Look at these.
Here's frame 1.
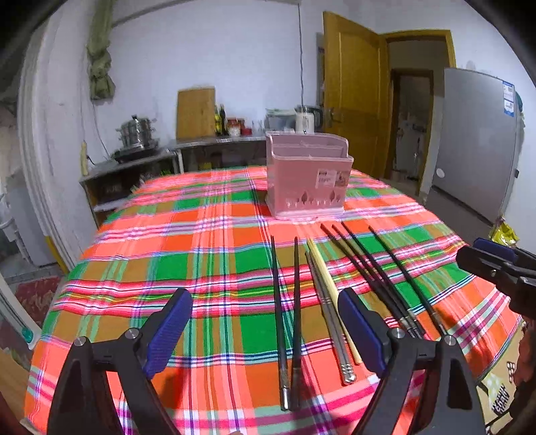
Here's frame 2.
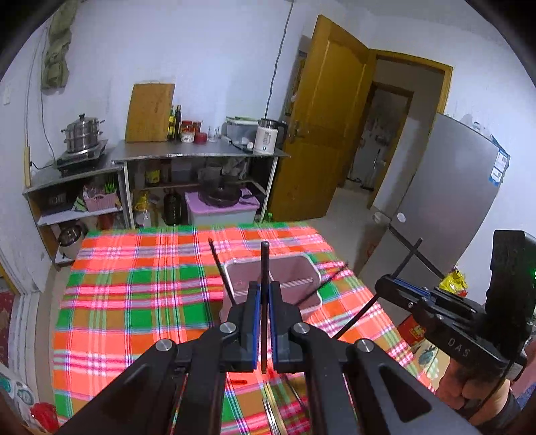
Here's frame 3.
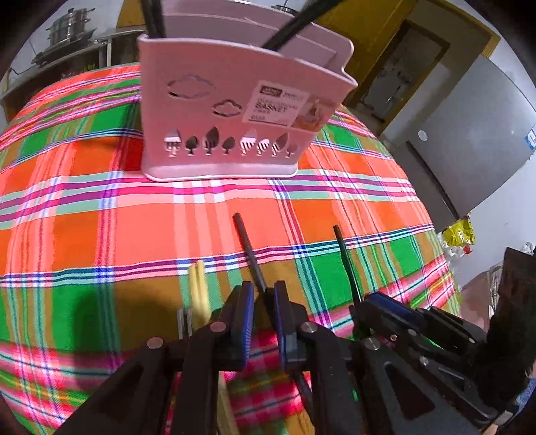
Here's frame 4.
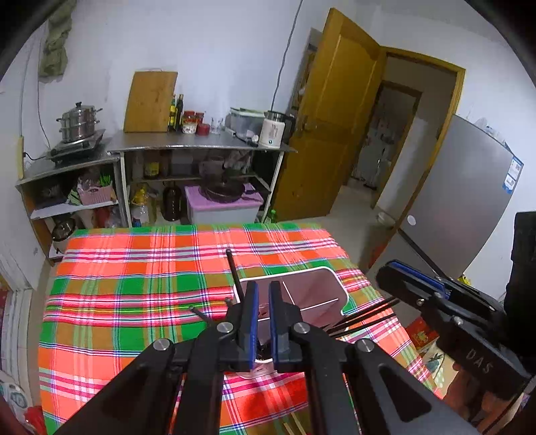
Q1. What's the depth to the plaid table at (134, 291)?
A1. 12 inches.

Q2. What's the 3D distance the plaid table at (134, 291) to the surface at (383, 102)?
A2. 158 inches.

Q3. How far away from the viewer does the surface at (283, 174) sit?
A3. 61 inches.

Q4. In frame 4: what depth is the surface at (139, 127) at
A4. 42 inches.

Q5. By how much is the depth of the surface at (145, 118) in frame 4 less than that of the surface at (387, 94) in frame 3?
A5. 61 inches.

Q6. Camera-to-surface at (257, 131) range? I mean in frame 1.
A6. 64 inches.

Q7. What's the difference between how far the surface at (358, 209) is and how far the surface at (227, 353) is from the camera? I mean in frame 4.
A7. 104 inches.

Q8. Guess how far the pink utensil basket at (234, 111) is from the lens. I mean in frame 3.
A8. 4 inches.

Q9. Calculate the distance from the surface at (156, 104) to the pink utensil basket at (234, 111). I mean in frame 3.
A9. 2 inches.

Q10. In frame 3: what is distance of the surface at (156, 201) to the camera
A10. 5 inches.

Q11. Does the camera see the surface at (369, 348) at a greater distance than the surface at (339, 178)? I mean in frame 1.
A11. No.

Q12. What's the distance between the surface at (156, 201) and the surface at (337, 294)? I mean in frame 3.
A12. 6 inches.

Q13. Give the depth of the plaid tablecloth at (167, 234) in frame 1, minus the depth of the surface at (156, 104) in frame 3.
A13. 9 inches.

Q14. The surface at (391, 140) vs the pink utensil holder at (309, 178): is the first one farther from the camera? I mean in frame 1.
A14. Yes.

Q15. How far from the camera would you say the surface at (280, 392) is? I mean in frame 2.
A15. 11 inches.

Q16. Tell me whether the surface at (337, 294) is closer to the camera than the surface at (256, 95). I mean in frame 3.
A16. No.

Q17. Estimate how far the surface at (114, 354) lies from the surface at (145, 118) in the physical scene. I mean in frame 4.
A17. 55 inches.

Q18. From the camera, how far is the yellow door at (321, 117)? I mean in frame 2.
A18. 58 inches.

